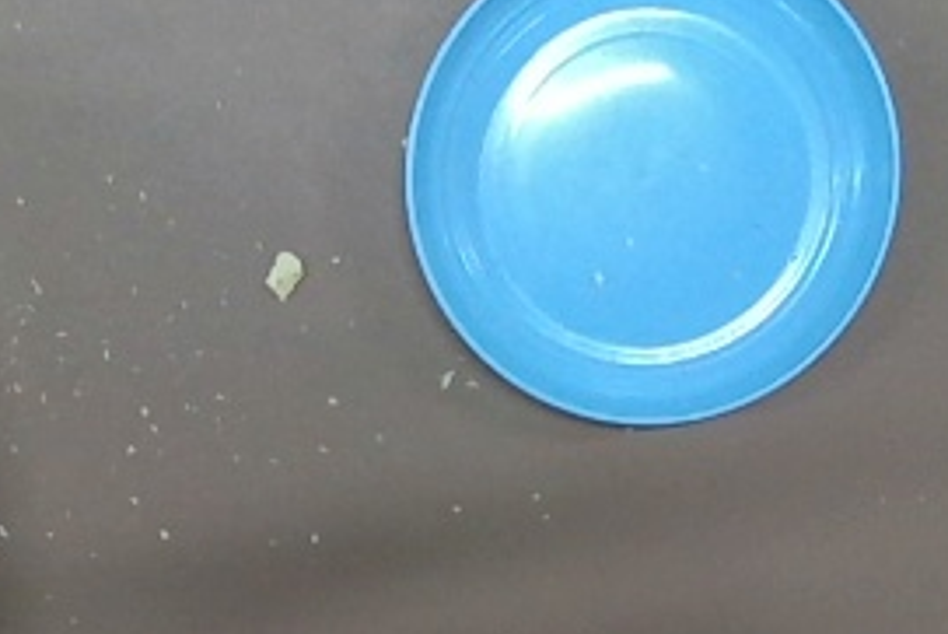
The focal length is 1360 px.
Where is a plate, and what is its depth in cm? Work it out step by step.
Position in the image: (652, 148)
Opposite edges: (407, 171), (900, 171)
Apparent size = 900 - 407 = 493 px
Real size ~ 19.8 cm
Depth = focal length * real size / apparent size = 1360 * 19.8 / 493 = 54.6 cm
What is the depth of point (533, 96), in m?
0.548
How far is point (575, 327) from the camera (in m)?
0.565
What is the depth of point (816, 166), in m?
0.552
